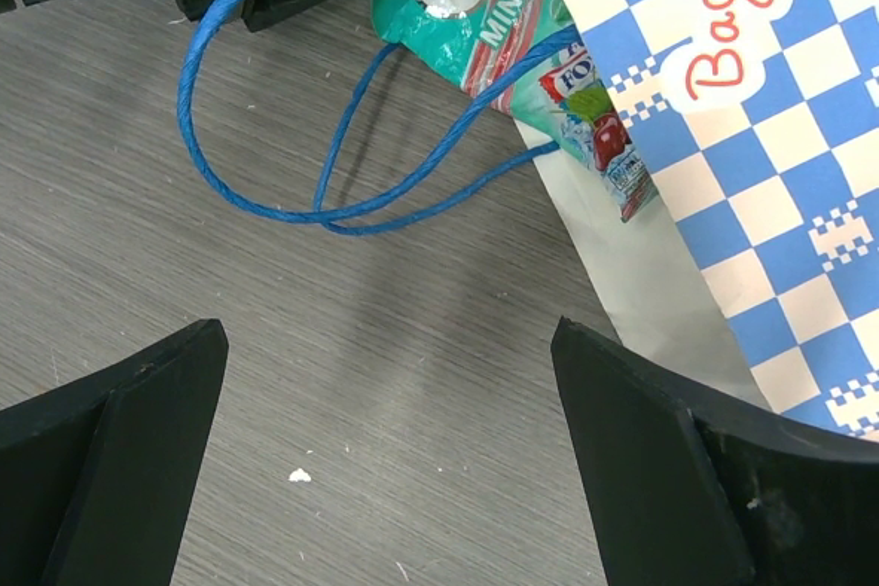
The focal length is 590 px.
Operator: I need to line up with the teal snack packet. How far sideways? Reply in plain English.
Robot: Estimate: 0.040 m to the right.
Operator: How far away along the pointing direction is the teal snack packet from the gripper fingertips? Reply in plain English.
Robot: Approximately 0.160 m.
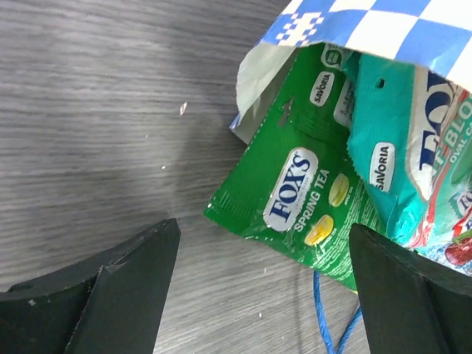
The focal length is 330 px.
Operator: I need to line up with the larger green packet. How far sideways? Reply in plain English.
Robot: Estimate: 0.015 m to the right.
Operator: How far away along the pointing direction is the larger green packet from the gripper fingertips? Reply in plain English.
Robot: Approximately 0.012 m.
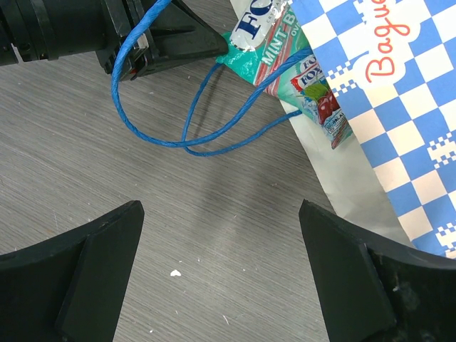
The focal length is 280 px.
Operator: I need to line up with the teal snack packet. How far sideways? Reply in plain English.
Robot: Estimate: 0.040 m to the right.
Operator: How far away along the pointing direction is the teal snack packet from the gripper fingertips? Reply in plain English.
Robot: Approximately 0.162 m.
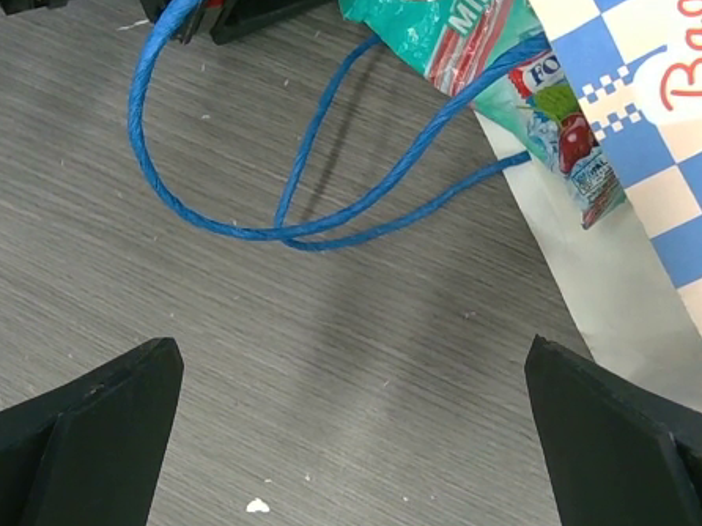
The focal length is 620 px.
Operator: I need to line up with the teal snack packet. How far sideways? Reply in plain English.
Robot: Estimate: 0.037 m to the right.
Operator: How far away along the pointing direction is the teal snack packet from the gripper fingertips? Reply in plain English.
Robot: Approximately 0.161 m.
